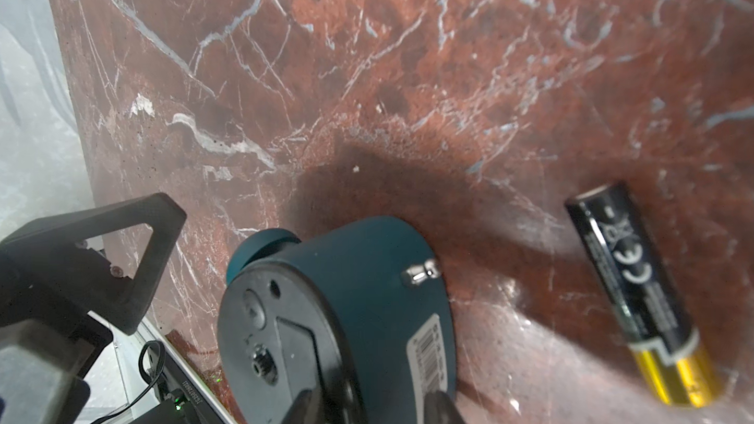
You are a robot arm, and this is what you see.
What's the lateral misalignment of the battery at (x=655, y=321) relative to the jaws? Use centimetres.

Right by 6.2 cm

What's the lateral misalignment of the barcode label relative to the jaws? Use centimetres.

Right by 1.7 cm

what depth is the battery at
Use centimetres.

7.8 cm

